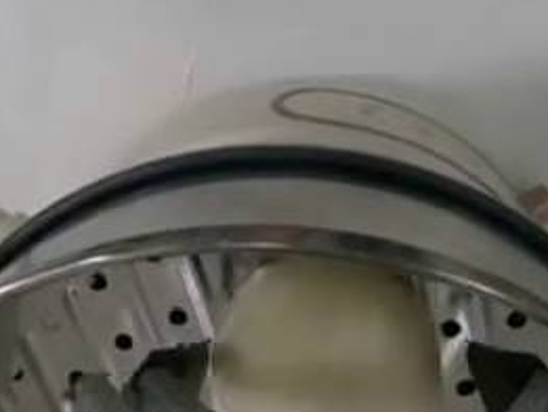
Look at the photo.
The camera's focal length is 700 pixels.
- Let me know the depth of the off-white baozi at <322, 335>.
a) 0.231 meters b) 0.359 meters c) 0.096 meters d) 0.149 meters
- a)
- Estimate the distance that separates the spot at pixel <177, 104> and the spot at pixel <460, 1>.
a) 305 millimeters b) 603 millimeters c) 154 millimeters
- c)
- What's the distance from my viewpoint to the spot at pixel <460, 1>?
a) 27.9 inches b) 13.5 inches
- b)
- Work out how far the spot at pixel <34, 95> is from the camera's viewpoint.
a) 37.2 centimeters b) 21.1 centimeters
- a)
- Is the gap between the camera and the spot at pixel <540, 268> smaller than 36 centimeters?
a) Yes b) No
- a)
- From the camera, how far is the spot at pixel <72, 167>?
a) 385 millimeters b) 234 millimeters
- a)
